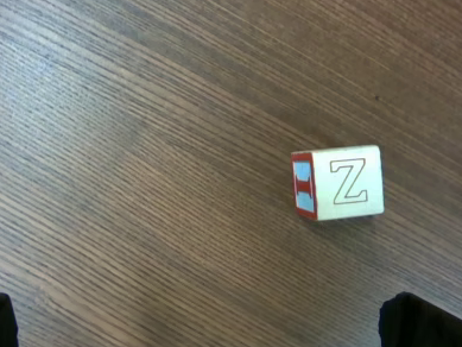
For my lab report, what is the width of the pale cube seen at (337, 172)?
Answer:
It's about 0.037 m across.
